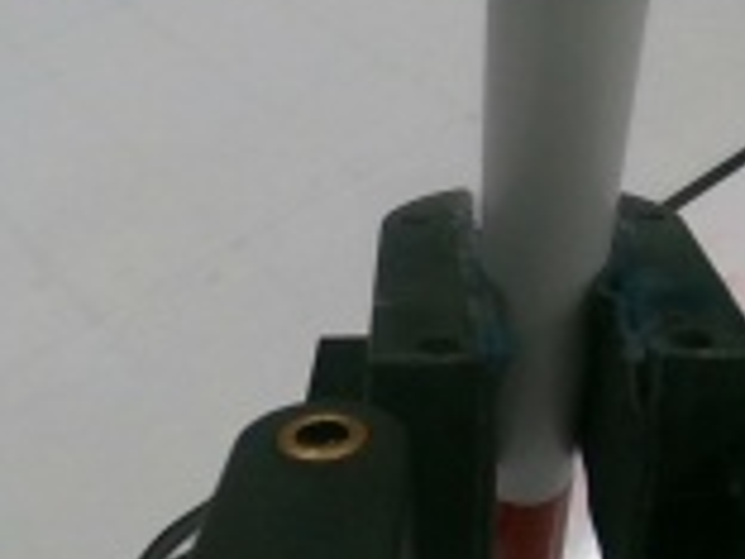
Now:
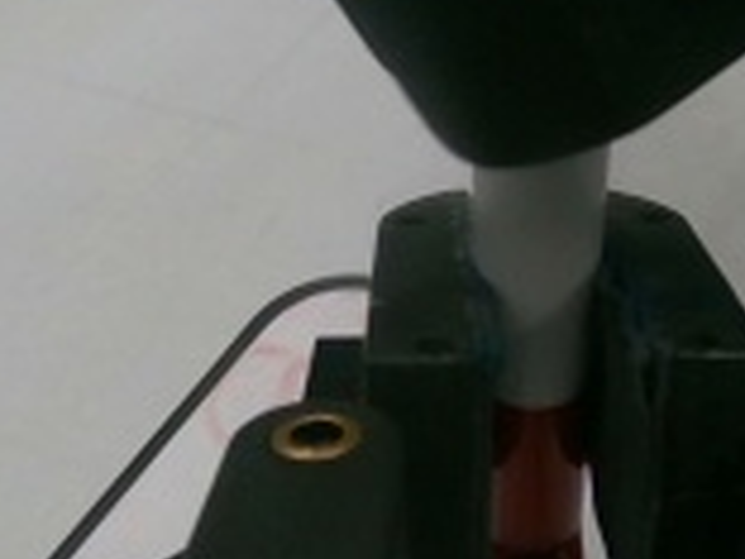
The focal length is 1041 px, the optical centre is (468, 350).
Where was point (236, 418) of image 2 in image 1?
out of view
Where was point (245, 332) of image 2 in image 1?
out of view
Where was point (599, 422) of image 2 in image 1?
on the gripper
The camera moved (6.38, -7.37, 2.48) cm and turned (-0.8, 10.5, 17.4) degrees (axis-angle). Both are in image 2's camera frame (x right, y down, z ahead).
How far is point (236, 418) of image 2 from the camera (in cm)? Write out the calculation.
Same point in image 1: out of view, so can't triangulate
Depth ≈ 19.1 cm
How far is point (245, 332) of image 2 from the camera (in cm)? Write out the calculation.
Same point in image 1: out of view, so can't triangulate
Depth ≈ 20.5 cm
